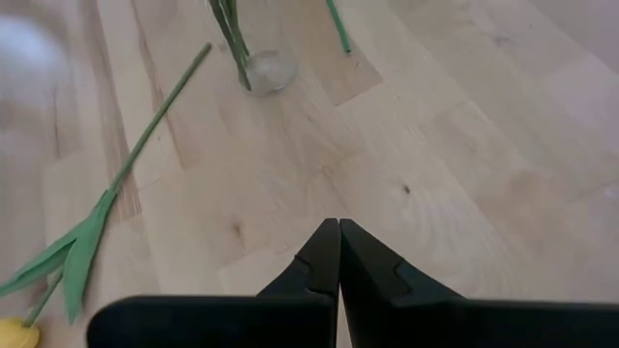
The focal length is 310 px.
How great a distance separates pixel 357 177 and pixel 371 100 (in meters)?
0.071

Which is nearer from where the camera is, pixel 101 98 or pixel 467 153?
pixel 467 153

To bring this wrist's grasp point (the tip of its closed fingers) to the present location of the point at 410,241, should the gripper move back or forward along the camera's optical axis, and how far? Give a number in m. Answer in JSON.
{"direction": "forward", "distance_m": 0.107}

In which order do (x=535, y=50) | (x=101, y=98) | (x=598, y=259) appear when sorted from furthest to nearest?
(x=101, y=98) > (x=535, y=50) > (x=598, y=259)

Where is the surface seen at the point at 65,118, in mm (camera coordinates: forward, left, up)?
(329, 261, 62)

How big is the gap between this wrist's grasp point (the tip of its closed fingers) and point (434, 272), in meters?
0.128

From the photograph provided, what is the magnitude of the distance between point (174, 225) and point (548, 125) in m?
0.299

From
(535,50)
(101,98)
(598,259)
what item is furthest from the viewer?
(101,98)

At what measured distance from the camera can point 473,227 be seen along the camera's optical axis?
0.211 meters

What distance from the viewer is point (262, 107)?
11.14 inches

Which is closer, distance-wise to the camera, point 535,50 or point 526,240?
point 526,240

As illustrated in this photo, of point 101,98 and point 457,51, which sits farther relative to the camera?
point 101,98

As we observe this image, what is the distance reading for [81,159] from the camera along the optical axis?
0.995ft

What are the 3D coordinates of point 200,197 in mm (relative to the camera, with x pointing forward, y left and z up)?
(262, 92, -18)

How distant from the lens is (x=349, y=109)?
26.4 centimetres

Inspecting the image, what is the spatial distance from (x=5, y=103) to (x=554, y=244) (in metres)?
0.547

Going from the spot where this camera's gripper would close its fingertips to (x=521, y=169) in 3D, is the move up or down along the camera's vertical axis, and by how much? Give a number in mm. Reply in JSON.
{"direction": "up", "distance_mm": 23}

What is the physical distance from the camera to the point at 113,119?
31.5 cm

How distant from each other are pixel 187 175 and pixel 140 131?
0.077 metres

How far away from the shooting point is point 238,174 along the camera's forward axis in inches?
10.34

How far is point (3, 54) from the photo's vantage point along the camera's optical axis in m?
0.395

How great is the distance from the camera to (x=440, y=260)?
0.208 meters

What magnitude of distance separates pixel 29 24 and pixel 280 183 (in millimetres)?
432

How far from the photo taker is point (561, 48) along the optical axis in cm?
24.7

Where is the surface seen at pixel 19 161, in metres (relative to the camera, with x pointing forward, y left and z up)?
(0.319, 0.299, 0.015)

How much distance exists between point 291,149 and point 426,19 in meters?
0.172

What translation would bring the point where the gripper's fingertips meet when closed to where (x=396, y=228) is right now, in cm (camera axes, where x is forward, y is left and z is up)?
(11.2, -5.0, -1.8)
